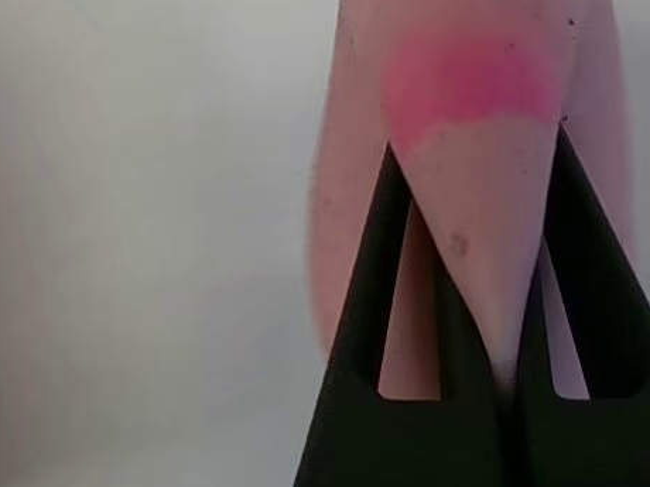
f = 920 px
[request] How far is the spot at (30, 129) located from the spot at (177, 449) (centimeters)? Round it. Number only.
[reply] 10
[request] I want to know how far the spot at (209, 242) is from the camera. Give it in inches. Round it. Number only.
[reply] 10
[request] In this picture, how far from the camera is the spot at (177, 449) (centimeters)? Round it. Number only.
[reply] 28
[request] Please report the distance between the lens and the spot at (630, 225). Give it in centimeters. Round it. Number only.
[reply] 24
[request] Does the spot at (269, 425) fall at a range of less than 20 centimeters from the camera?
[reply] nope
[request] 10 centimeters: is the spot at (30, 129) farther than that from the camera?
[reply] yep
